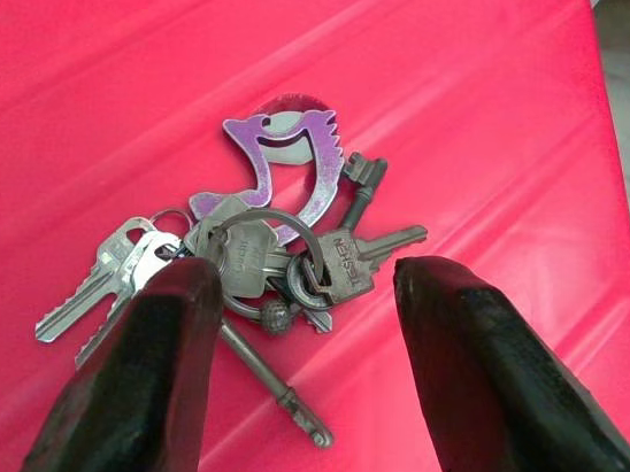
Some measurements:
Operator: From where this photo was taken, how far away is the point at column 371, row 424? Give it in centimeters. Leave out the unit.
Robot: 13.6
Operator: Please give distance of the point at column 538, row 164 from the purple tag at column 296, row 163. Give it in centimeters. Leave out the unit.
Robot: 9.2
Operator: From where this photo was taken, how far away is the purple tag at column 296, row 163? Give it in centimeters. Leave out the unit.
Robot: 16.0
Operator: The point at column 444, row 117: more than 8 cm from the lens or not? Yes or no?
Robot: yes
